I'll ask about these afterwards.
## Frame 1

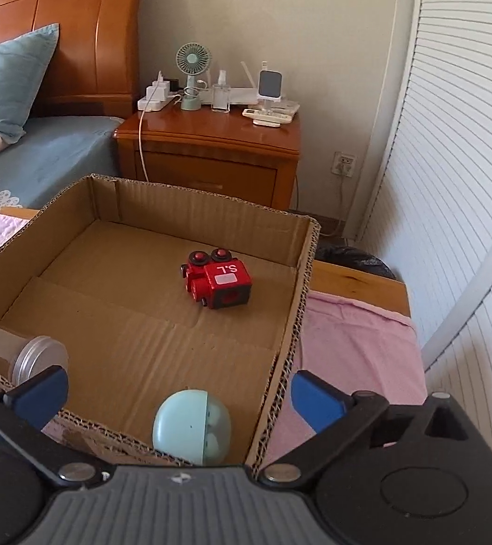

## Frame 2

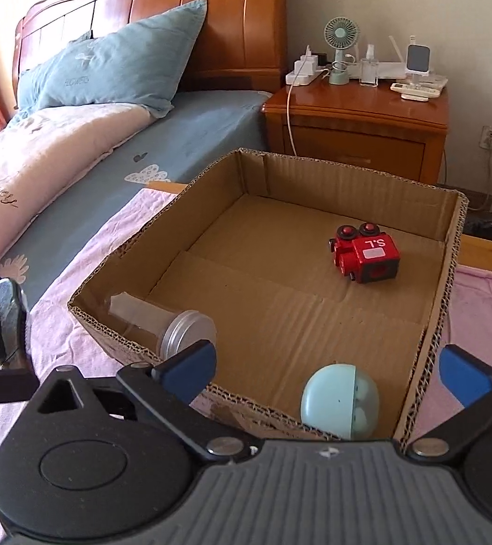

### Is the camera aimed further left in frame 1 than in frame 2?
no

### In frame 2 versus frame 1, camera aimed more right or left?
left

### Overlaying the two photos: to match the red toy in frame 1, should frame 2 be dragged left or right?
left

